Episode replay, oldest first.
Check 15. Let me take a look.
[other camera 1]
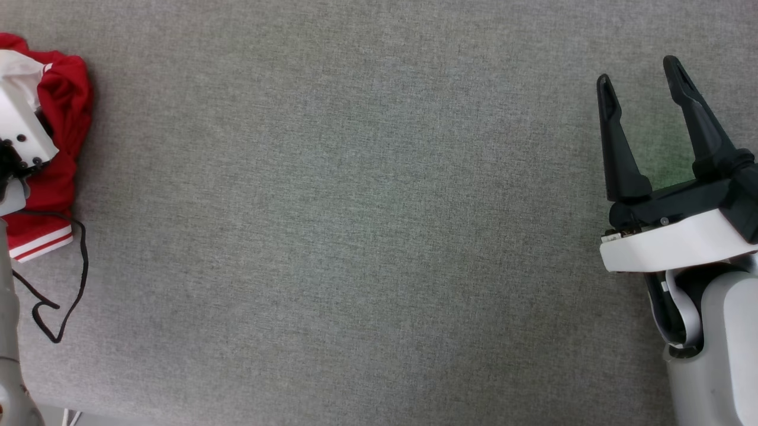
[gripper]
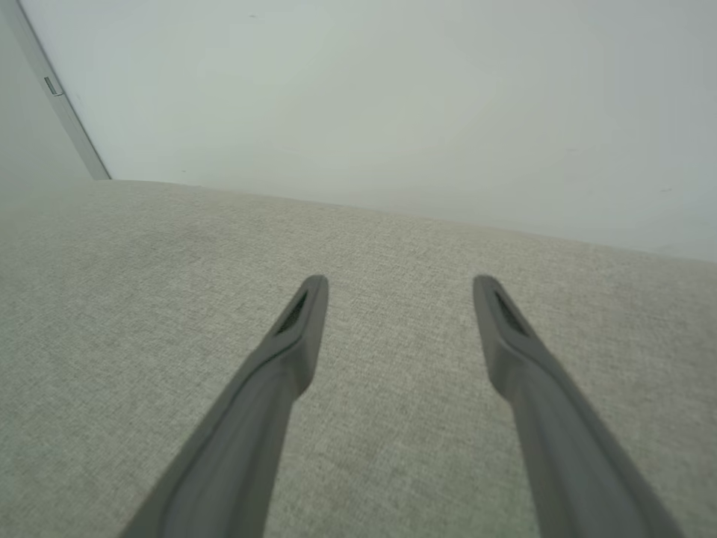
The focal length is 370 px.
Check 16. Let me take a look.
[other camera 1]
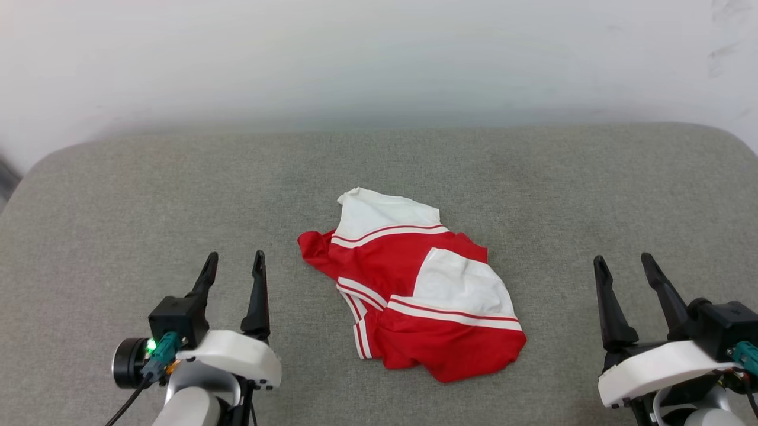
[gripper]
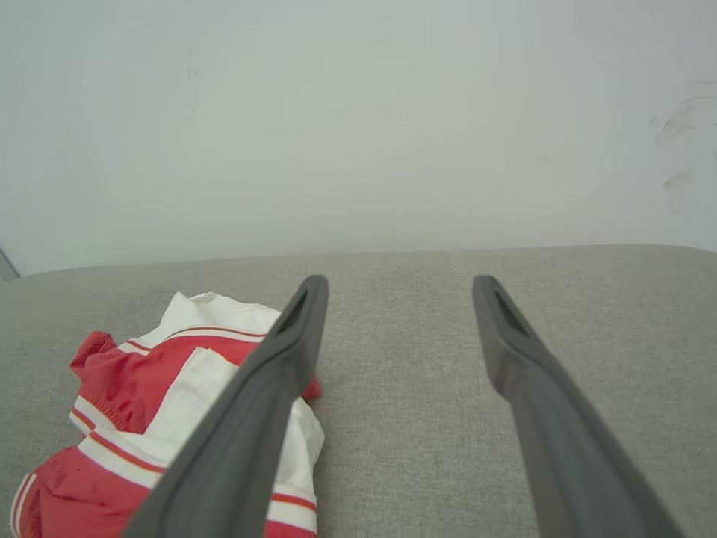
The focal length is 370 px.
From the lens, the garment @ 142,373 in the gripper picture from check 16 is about 28.9 centimetres away.
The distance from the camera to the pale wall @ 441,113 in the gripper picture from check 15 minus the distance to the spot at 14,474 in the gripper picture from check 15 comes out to 25.6 centimetres.
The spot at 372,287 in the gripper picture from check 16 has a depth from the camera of 40.9 centimetres.
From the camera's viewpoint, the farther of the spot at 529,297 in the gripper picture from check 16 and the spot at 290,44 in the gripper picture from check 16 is the spot at 290,44 in the gripper picture from check 16.
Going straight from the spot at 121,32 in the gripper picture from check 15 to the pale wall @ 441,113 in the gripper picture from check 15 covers 55.8 centimetres.
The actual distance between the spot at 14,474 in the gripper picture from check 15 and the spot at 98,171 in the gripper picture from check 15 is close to 87.3 centimetres.
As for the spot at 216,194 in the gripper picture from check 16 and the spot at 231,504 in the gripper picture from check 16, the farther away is the spot at 216,194 in the gripper picture from check 16.
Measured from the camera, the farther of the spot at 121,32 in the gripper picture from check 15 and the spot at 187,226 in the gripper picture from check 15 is the spot at 121,32 in the gripper picture from check 15.
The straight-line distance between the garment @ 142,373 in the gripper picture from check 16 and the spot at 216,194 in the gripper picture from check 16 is 47.0 centimetres.
